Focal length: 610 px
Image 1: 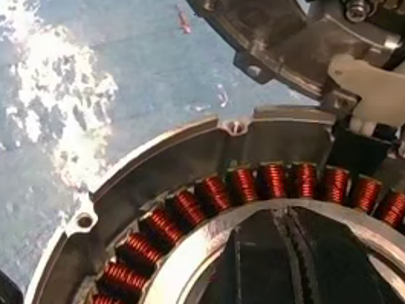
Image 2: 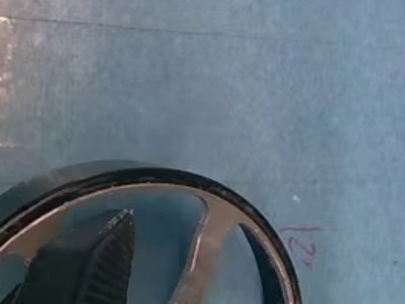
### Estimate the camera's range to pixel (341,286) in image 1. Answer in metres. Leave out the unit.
0.073

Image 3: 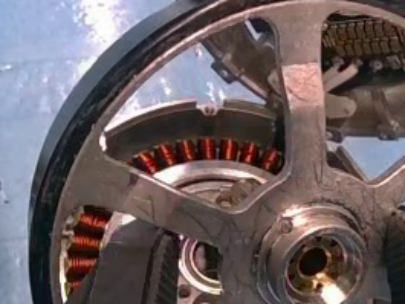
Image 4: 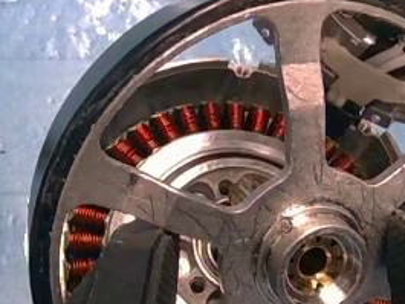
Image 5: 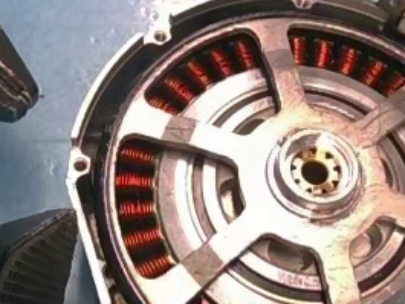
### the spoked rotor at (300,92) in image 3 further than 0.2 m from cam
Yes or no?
No.

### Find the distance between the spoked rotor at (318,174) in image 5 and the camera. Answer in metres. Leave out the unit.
0.123

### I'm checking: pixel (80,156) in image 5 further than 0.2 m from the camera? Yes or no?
No.

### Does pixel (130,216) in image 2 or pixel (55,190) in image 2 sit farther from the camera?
pixel (55,190) in image 2

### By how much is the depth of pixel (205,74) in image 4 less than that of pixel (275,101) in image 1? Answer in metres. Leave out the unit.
0.048

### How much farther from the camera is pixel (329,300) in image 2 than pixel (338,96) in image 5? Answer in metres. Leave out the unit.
0.036

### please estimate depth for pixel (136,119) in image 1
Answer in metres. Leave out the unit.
0.162

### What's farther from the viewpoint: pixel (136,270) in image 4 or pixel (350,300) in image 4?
pixel (350,300) in image 4

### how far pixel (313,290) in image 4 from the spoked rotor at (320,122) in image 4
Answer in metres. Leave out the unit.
0.027

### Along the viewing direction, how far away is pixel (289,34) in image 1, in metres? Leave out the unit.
0.107

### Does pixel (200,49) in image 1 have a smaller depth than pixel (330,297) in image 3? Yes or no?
No.

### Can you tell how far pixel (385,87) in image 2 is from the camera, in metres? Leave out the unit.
0.179

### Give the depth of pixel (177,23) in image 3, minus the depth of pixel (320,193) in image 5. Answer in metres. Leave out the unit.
-0.031

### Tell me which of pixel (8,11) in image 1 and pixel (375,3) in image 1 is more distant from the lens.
pixel (8,11) in image 1

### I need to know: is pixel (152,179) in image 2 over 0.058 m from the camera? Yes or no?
Yes.

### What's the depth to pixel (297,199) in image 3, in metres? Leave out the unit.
0.094

